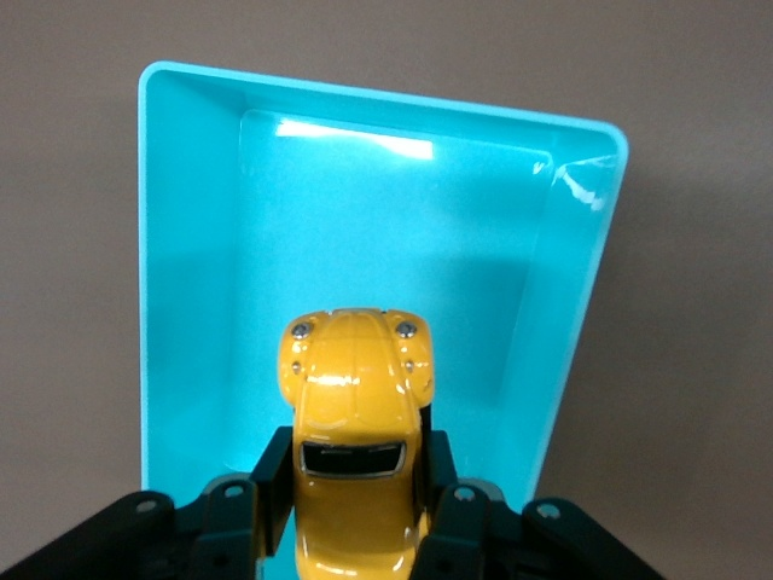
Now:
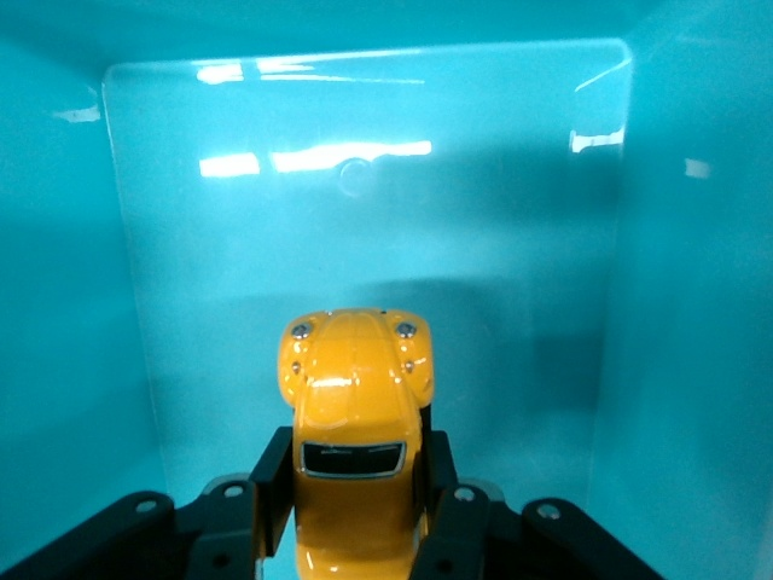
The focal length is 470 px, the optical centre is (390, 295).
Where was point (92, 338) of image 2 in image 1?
[210, 273]
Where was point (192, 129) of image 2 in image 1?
[290, 155]
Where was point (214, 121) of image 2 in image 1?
[305, 153]
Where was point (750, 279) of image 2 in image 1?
[572, 293]
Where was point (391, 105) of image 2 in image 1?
[414, 163]
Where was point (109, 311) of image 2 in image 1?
[220, 258]
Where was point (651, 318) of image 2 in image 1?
[539, 310]
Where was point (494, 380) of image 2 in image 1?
[449, 337]
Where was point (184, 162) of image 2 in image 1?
[281, 174]
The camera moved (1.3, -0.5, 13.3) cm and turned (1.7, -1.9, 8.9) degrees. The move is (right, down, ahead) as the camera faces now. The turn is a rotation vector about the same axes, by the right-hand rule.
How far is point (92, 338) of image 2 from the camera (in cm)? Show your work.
Same point in image 1: (210, 273)
Lens distortion: small
With the camera's turn undone = (210, 273) rotated by (-1.7, 1.9, -8.9) degrees = (227, 314)
Shift in x = 227 - 92 = 135 px
Pixels from centre = 227 - 390 = -163 px
Depth = (focal length * move right - pixels from centre * move ahead) / shift = (470 * 1.3 - (-163) * 13.3) / 135 = (611 - (-2167.9)) / 135 = 2778.9 / 135 = 20.6 cm
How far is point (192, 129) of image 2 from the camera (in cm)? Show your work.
Same point in image 1: (290, 155)
Lens distortion: small
With the camera's turn undone = (290, 155) rotated by (-1.7, 1.9, -8.9) degrees = (288, 187)
Shift in x = 288 - 192 = 96 px
Pixels from centre = 288 - 390 = -102 px
Depth = (focal length * move right - pixels from centre * move ahead) / shift = (470 * 1.3 - (-102) * 13.3) / 96 = (611 - (-1356.6)) / 96 = 1967.6 / 96 = 20.5 cm
